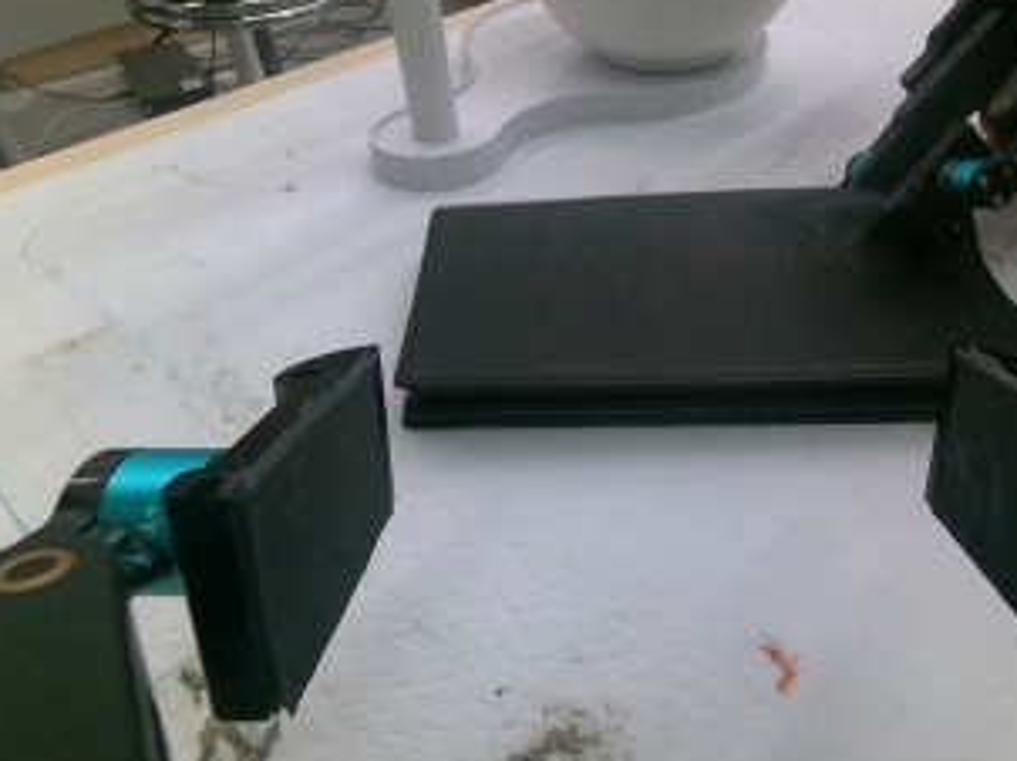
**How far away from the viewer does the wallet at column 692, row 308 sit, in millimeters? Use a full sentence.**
The distance between the lens and the wallet at column 692, row 308 is 222 mm.

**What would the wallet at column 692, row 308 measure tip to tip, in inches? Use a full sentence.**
Based on the photo, the length of the wallet at column 692, row 308 is estimated at 7.3 in.

